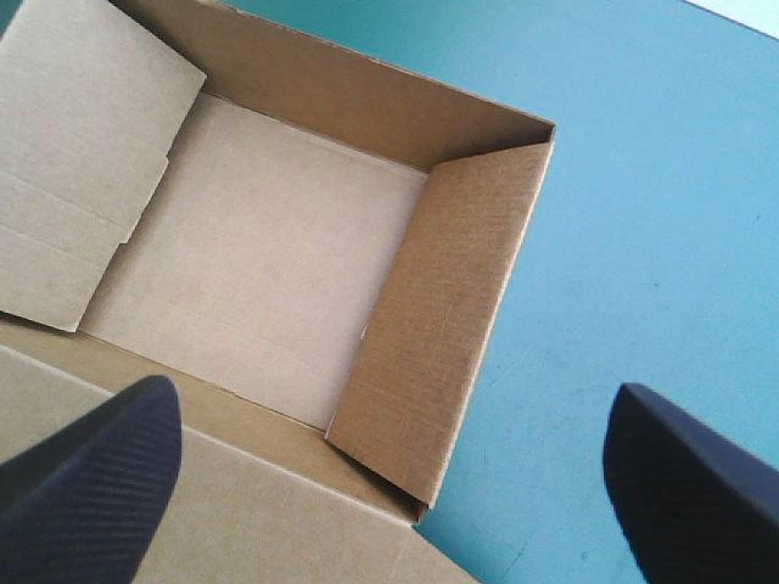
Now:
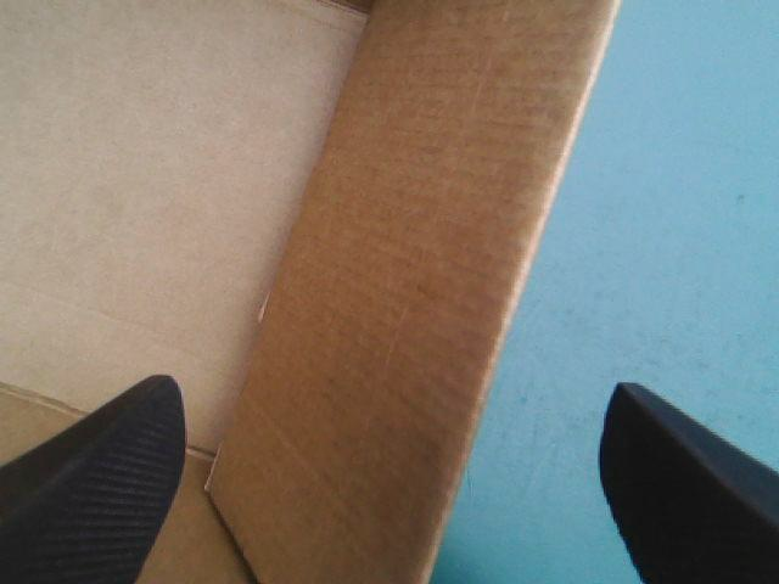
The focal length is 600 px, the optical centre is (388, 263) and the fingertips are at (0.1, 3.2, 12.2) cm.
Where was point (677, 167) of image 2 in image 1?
[614, 265]
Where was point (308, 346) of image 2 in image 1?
[394, 340]
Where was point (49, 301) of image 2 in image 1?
[231, 329]
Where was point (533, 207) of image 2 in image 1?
[511, 249]
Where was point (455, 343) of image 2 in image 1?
[475, 313]
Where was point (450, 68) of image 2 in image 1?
[473, 194]
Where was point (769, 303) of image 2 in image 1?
[681, 350]
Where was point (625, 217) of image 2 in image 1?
[582, 293]
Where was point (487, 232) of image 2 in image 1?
[491, 262]
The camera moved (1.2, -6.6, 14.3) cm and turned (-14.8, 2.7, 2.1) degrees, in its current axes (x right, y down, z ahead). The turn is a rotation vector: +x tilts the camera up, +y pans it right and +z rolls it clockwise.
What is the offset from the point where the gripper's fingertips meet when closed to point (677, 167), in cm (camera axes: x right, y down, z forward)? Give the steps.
In image 1: (614, 265)
Lens distortion: small
Corrected for the turn = (614, 265) rotated by (14.8, -2.7, -2.1) degrees = (586, 100)
Shift in x = 586 − 677 = -91 px
Pixels from centre = 586 − 388 = 198 px
Depth = (focal length × move right − pixels from centre × move ahead) ÷ shift = (600 × 1.2 − 198 × 14.3) ÷ (-91) = (720 − 2831.4) ÷ (-91) = -2111.4 ÷ (-91) = 23.2 cm
Right of the camera = (x − centre x) × depth ÷ focal length = (677 − 388) × 23.2 ÷ 600 = 11.2 cm
Down from the camera = (y − centre y) × depth ÷ focal length = (167 − 263) × 23.2 ÷ 600 = -3.7 cm
Offset = (right, down, depth) − fingertips = (11.2, -3.7, 23.2) − (0.1, 3.2, 12.2) = (11.1, -6.9, 11.0) cm
Between the fingers? no
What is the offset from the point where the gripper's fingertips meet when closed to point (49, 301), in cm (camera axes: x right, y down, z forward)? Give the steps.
In image 1: (231, 329)
Lens distortion: small
Corrected for the turn = (231, 329) rotated by (14.8, -2.7, -2.1) degrees = (199, 179)
Shift in x = 199 − 49 = 150 px
Pixels from centre = 199 − 388 = -189 px
Depth = (focal length × move right − pixels from centre × move ahead) ÷ shift = (600 × 1.2 − (-189) × 14.3) ÷ 150 = (720 − (-2702.7)) ÷ 150 = 3422.7 ÷ 150 = 22.8 cm
Right of the camera ≈ -12.7 cm
Down from the camera ≈ 1.4 cm
Offset = (right, down, depth) − fingertips = (-12.7, 1.4, 22.8) − (0.1, 3.2, 12.2) = (-12.8, -1.8, 10.6) cm
Between the fingers? no
